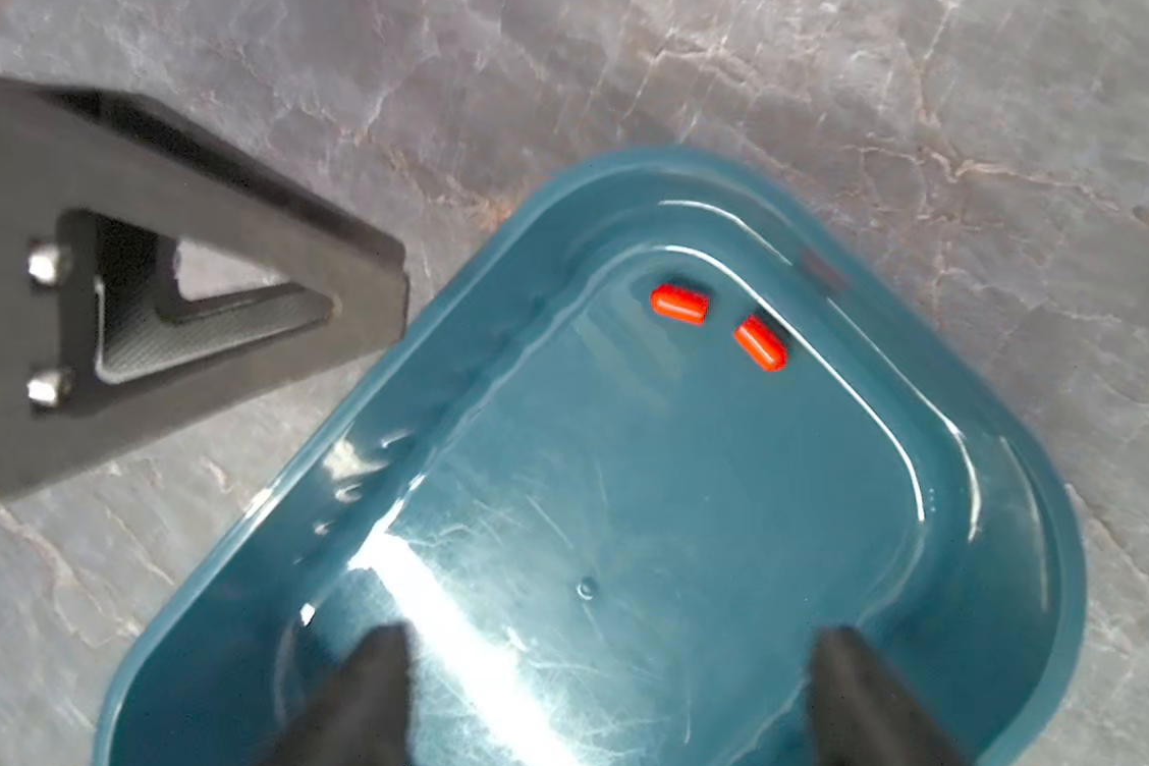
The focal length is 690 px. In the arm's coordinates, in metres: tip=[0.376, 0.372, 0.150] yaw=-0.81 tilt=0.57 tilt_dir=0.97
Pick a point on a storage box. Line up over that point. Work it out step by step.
Storage box: at (627, 535)
Where the gripper would land: (657, 491)
Gap right in the picture ≈ -0.010 m
Gap up in the picture ≈ -0.013 m
Picture right, in the arm's axes = (cos(yaw), sin(yaw)) = (cos(-0.81), sin(-0.81)) = (0.689, -0.724)
Picture up, in the arm's axes = (-sin(yaw), cos(yaw)) = (0.724, 0.689)
Move = gap right * picture right + gap up * picture up = -0.010 * (0.689, -0.724) + (-0.013) * (0.724, 0.689) = (-0.016, -0.002) m
Target = tip + move = (0.376, 0.372) + (-0.016, -0.002) = (0.360, 0.370) m
Distance to move = sqrt((-0.016)^2 + (-0.002)^2) = 0.016 m
Lined up before the move (within 0.02 m)? 0.016 < 0.02, so yes
